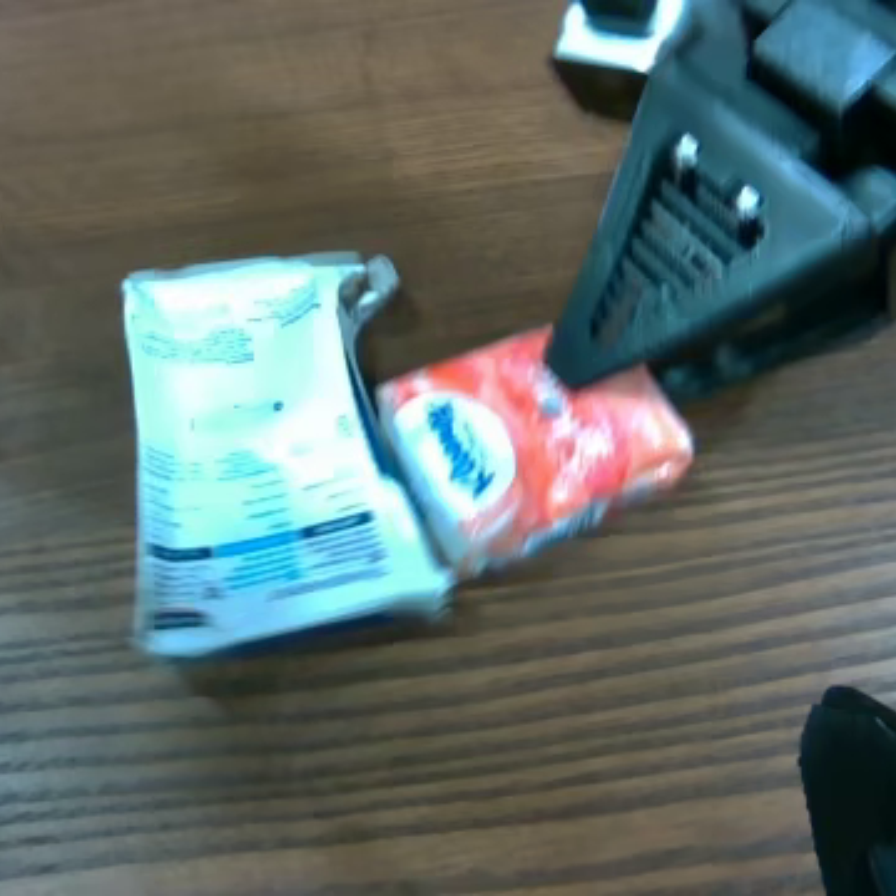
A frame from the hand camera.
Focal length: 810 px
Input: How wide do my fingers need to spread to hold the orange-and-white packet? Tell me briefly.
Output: For the orange-and-white packet, the width is 73 millimeters.
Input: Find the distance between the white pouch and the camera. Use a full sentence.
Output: Looking through the camera, the white pouch is about 203 millimeters away.
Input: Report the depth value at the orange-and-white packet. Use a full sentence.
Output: By my estimate, the orange-and-white packet is 215 millimeters from the camera.
